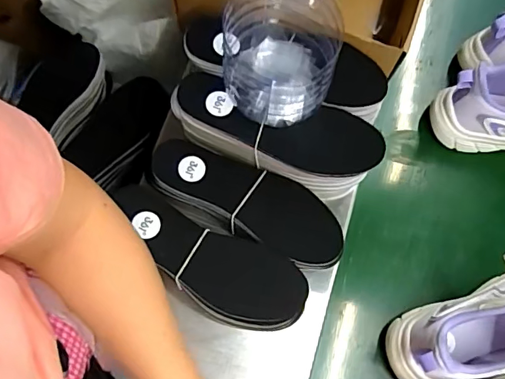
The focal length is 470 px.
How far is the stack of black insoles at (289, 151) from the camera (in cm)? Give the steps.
Edges: (176, 86), (369, 171)
Physical size ≈ 21.7 cm
Apparent size = √((369 − 176)² + (171 − 86)²) = 211 px
Depth = focal length × physical size / apparent size = 470 × 21.7 / 211 = 48.3 cm
